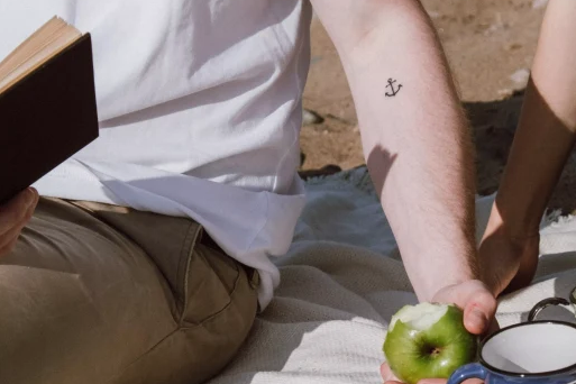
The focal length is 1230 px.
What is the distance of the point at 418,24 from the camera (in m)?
2.39

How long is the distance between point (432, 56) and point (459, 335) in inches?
22.3

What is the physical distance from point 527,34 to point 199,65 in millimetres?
2915

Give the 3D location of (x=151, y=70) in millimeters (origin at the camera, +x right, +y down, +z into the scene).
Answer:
(-268, -238, 2426)

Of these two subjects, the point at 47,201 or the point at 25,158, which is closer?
the point at 25,158

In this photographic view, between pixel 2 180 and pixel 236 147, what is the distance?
0.64m

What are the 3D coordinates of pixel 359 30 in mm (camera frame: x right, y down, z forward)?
(141, -316, 2430)

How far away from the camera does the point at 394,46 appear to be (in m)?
2.38

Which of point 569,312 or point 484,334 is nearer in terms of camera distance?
point 484,334

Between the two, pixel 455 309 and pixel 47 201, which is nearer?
pixel 455 309

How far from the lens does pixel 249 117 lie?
8.30ft

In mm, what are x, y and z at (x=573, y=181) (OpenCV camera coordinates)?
(871, -33, 3752)

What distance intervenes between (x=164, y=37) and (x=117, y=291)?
0.50 m

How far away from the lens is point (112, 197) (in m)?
2.51

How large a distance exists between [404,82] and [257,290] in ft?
2.13

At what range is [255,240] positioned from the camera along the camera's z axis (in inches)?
102

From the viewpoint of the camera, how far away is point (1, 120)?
1890mm

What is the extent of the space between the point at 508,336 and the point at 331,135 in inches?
100

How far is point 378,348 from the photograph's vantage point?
8.62ft

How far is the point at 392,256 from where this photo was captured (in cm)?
340

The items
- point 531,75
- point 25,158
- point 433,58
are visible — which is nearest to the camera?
point 25,158

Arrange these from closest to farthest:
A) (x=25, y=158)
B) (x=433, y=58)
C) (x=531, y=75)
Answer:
(x=25, y=158) < (x=433, y=58) < (x=531, y=75)

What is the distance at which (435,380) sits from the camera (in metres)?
2.15
